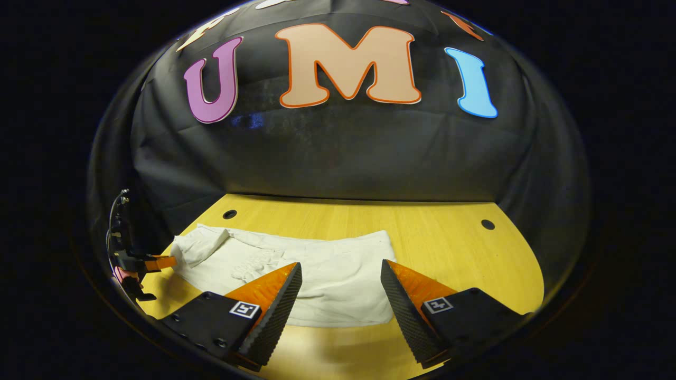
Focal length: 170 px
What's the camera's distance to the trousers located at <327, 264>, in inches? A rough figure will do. It's roughly 12 inches from the lens.
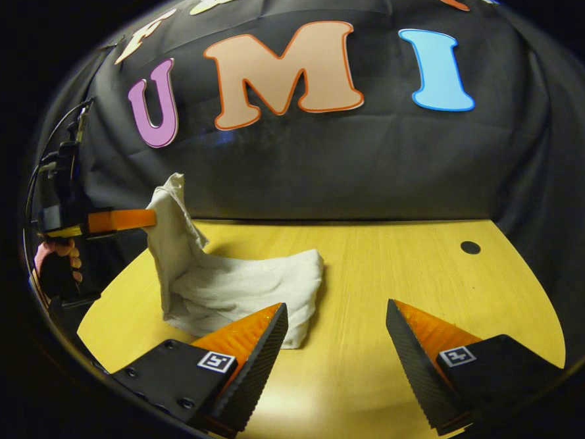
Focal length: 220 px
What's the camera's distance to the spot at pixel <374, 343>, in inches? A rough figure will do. It's roughly 10 inches from the lens.
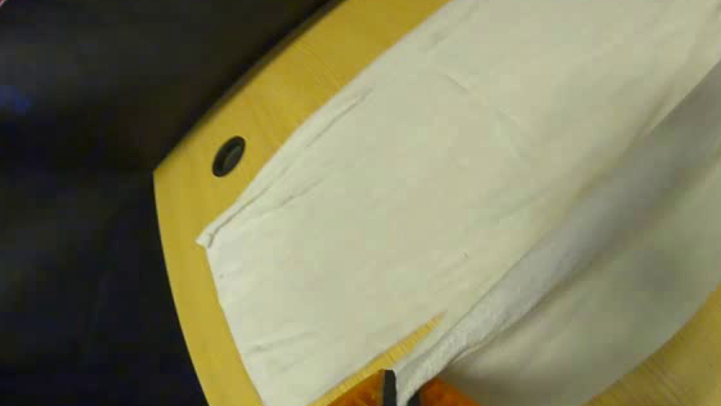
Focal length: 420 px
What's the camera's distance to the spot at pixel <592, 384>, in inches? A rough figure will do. It's roughly 7 inches from the lens.
